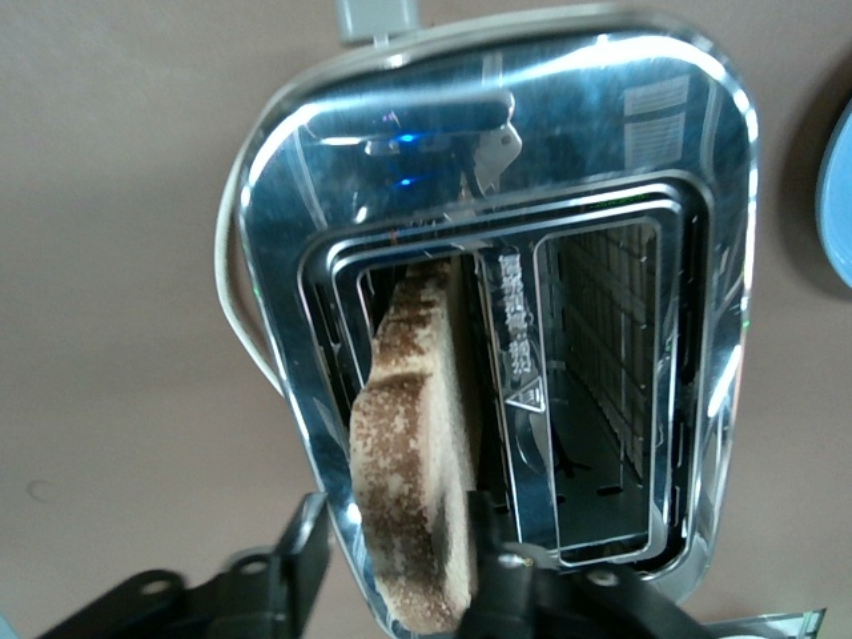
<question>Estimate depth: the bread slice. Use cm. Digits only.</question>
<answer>12.9</answer>
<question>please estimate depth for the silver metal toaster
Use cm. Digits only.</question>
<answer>13.8</answer>
